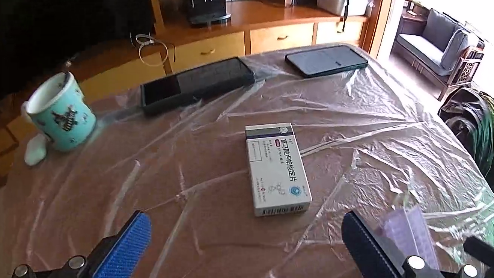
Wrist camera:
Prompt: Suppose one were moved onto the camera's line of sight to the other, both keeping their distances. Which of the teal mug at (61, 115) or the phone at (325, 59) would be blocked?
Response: The phone

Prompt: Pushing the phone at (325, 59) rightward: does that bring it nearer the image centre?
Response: No

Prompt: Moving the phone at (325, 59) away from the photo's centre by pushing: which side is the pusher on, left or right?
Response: Left

